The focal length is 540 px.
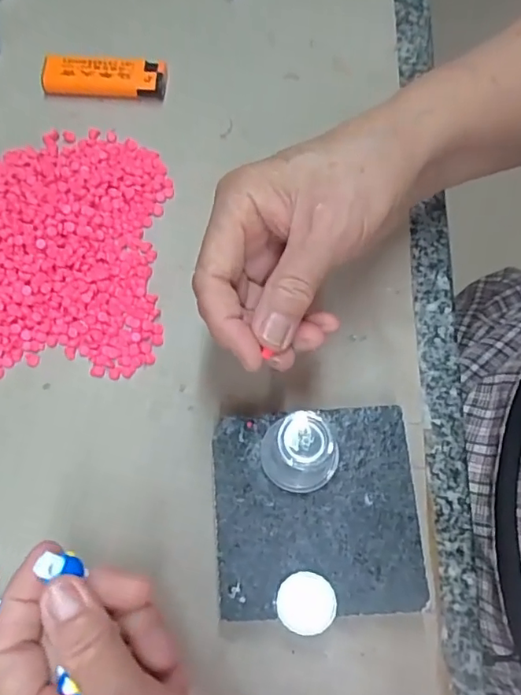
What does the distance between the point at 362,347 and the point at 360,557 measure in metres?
0.115

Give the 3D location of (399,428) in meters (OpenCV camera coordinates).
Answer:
(0.070, 0.042, 0.273)

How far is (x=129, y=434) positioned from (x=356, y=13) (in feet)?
1.111

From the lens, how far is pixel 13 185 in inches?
12.51

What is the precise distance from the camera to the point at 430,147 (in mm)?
247

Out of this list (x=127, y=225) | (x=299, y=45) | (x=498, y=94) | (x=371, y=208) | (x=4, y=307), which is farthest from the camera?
(x=299, y=45)

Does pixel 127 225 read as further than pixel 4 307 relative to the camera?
Yes

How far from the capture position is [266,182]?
0.231 meters

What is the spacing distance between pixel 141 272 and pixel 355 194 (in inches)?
5.68

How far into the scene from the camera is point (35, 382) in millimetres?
297

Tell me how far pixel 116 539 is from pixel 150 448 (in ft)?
0.167

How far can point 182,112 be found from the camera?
36.4 centimetres

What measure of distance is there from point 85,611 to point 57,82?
331mm

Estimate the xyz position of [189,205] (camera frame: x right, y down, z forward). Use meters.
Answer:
(-0.045, -0.088, 0.342)

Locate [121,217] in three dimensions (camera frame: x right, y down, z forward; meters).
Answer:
(-0.085, -0.078, 0.330)

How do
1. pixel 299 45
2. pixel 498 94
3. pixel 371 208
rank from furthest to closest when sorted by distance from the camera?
pixel 299 45 → pixel 498 94 → pixel 371 208

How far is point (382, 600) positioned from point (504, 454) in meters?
0.114

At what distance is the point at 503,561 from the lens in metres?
0.288

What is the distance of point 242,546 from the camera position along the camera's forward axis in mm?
251

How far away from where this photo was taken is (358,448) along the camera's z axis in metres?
0.269

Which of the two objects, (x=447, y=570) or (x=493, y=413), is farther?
(x=493, y=413)

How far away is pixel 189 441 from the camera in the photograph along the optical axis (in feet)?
0.949
